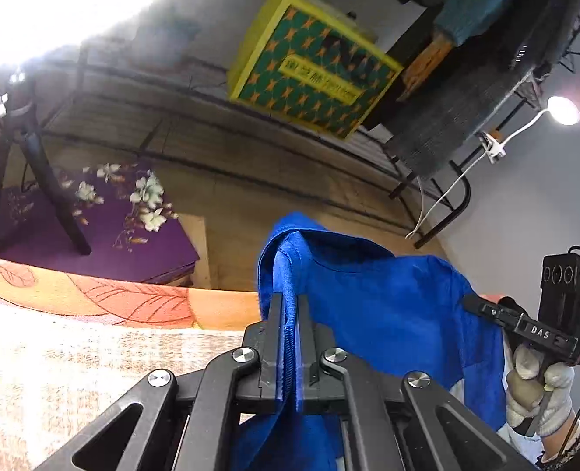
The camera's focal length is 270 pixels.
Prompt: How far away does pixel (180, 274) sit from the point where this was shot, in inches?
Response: Around 12.5 inches

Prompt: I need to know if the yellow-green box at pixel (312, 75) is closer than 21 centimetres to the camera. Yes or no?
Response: No

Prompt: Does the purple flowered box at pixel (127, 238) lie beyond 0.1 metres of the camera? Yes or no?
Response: Yes

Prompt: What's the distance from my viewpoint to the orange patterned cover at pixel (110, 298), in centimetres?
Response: Around 13.0 centimetres

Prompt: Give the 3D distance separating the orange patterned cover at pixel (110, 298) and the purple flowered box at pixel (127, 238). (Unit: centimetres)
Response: Around 18.8 centimetres

